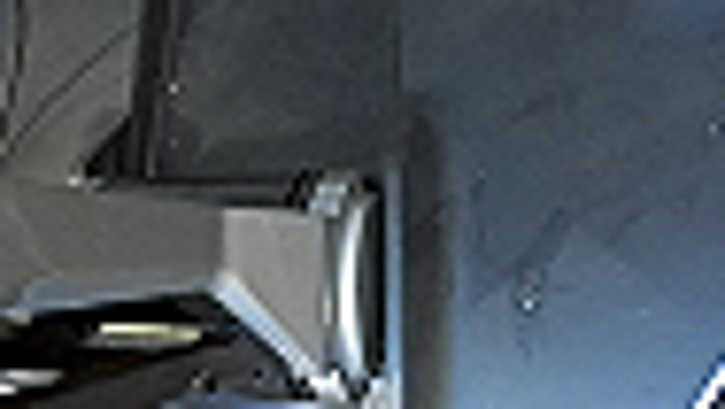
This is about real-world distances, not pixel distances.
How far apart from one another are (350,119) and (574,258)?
169 mm

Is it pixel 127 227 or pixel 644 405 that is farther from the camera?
pixel 644 405

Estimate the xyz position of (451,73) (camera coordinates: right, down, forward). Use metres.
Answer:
(0.054, -0.081, 0.423)

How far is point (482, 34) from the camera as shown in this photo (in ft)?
1.39

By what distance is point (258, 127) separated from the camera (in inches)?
18.64

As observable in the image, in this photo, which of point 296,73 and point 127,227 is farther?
point 296,73

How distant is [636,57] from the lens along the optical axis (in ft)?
1.31

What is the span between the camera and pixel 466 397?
0.39 metres

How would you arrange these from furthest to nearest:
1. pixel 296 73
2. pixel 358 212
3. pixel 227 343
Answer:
1. pixel 296 73
2. pixel 358 212
3. pixel 227 343

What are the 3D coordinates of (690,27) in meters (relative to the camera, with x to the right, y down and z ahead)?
(0.182, -0.099, 0.396)

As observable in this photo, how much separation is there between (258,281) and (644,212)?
23.0 cm

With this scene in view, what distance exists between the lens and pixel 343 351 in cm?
34.0

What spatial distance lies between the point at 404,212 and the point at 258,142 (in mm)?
124

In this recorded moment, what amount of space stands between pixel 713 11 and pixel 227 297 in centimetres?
31.7

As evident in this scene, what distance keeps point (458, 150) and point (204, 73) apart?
204 millimetres

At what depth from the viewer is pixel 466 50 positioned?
1.389 ft

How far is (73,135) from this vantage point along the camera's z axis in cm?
47.5

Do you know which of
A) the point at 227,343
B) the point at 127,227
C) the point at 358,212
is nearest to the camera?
the point at 127,227

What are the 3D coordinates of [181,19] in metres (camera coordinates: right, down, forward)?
(-0.141, -0.143, 0.510)

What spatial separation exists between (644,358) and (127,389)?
279mm

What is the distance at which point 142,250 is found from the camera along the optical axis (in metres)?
0.20

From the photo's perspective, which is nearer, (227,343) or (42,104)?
(227,343)

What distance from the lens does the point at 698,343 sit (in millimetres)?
368
